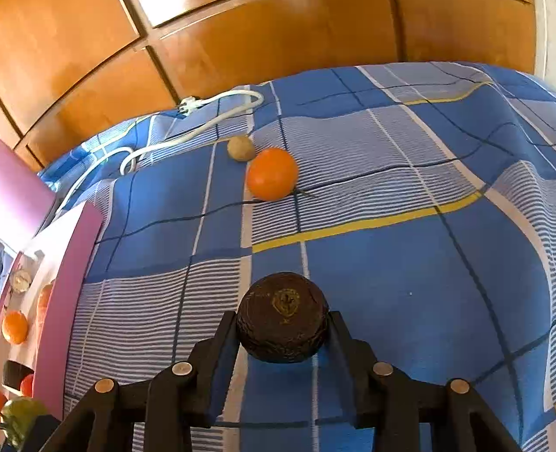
the spot at (233, 179) z-depth ... 23.3 cm
the spot at (306, 282) observed depth ... 11.5 cm
the spot at (455, 362) distance from lens ... 8.9 cm
the spot at (101, 190) z-depth ... 28.4 cm
camera distance the spot at (361, 32) minus the spot at (240, 273) ... 16.5 cm
depth to the spot at (345, 294) ... 13.4 cm
